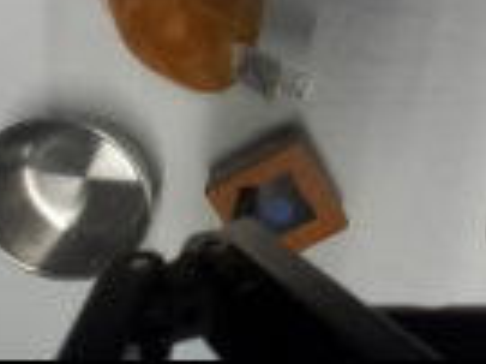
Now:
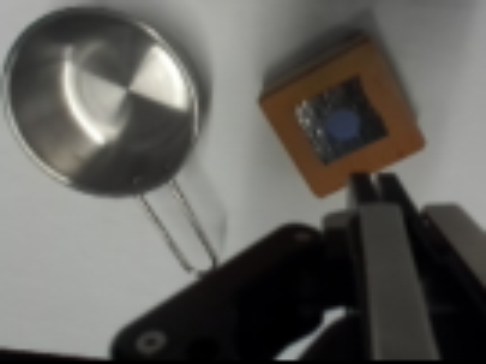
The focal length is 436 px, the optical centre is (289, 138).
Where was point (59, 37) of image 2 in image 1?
[19, 141]
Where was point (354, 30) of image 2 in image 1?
[288, 127]
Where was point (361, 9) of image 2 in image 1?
[293, 110]
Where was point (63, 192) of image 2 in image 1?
[19, 273]
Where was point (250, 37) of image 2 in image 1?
[197, 133]
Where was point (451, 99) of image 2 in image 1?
[371, 181]
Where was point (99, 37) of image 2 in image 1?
[57, 134]
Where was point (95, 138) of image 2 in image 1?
[57, 224]
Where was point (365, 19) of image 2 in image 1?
[297, 118]
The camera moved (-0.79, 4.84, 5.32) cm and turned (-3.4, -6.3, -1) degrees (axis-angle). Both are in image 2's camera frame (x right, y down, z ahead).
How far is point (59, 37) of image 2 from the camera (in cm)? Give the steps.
In image 1: (19, 141)
Lens distortion: small
With the camera's turn undone = (19, 141) rotated by (3.4, 6.3, 1) degrees = (81, 112)
Parallax in y = 112 - 37 = 75 px
Pixels from centre = 112 - 138 = -26 px
Depth = (focal length × move down - pixels from centre × move ahead) / parallax = (436 × 4.84 - (-26) × 5.32) / 75 = (2110.24 - (-138.32)) / 75 = 2248.56 / 75 = 30.0 cm
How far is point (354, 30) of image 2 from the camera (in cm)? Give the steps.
In image 1: (288, 127)
Lens distortion: small
With the camera's turn undone = (288, 127) rotated by (3.4, 6.3, 1) degrees = (337, 101)
Parallax in y = 101 - 30 = 71 px
Pixels from centre = 101 - 138 = -37 px
Depth = (focal length × move down - pixels from centre × move ahead) / parallax = (436 × 4.84 - (-37) × 5.32) / 71 = (2110.24 - (-196.84)) / 71 = 2307.08 / 71 = 32.5 cm
